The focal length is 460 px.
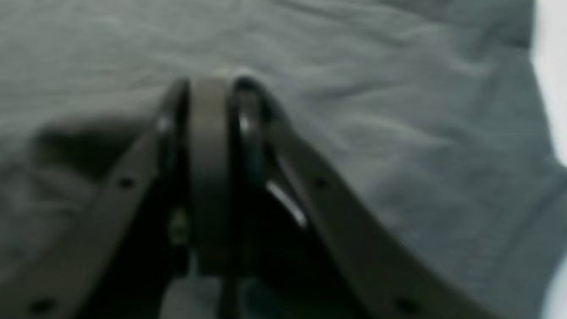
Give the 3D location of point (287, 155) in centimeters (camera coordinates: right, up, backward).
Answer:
(0.0, 0.1, -9.0)

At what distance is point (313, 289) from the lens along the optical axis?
7.6 cm

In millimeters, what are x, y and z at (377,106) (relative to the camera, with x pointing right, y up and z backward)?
(41, 24, -215)

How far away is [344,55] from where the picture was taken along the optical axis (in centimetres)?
22.4

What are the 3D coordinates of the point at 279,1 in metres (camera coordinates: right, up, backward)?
(-0.003, 0.079, -0.231)

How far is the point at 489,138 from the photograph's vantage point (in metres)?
0.216

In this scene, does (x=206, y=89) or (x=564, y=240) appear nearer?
(x=206, y=89)

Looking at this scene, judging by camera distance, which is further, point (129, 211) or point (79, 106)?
point (79, 106)

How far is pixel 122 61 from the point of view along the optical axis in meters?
0.201

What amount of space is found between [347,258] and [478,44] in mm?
200

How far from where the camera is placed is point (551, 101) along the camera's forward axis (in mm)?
233

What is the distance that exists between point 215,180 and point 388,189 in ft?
0.393

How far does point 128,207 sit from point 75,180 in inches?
4.29

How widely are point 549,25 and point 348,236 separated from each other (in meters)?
0.233

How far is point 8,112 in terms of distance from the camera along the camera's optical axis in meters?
0.180

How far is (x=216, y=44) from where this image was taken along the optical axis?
214 mm

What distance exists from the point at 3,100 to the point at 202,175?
0.460 ft

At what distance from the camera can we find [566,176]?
21.4 cm

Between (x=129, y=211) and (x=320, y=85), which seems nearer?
(x=129, y=211)

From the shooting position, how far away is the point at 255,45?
0.218 m

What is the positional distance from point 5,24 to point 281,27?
13.0 centimetres
